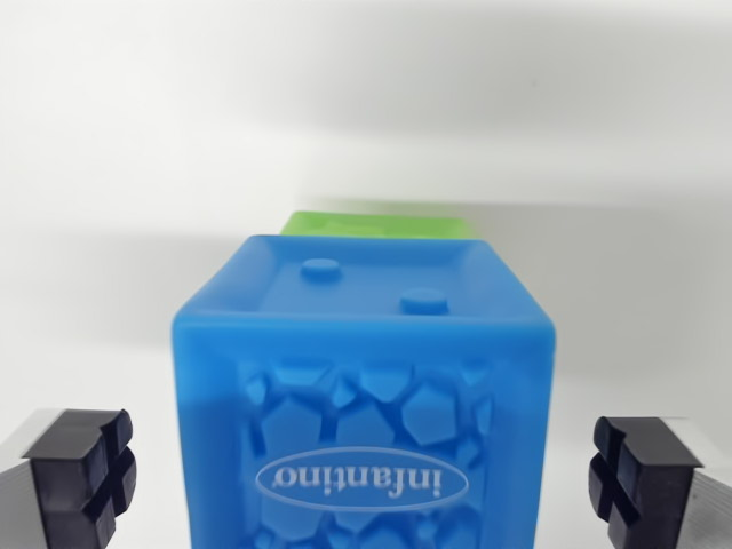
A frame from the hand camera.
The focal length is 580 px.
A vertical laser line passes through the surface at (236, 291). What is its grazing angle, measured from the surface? ~1°
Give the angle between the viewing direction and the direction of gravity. ~17°
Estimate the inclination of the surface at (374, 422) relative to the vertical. ~88°
